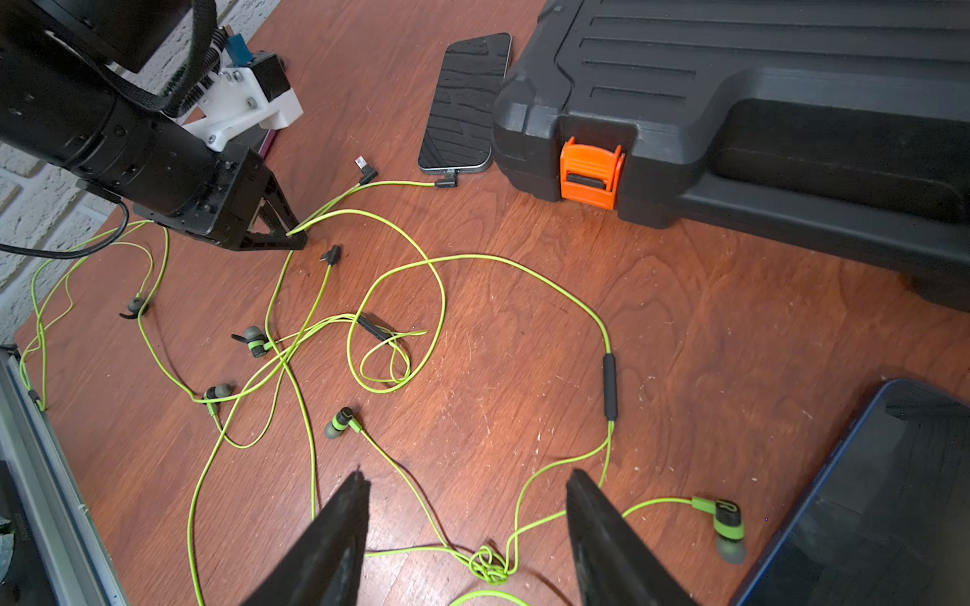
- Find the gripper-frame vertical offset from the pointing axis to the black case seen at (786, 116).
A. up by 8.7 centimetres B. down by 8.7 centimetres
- A
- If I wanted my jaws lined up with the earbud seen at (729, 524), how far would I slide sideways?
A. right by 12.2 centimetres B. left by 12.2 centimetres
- A
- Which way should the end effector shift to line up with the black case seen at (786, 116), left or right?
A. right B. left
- A
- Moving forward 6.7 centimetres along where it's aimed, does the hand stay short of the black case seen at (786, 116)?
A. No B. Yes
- B
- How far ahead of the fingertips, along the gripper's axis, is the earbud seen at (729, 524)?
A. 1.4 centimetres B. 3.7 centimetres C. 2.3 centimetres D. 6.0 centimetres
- B
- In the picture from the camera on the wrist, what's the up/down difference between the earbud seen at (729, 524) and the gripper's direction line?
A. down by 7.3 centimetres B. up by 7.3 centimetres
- A
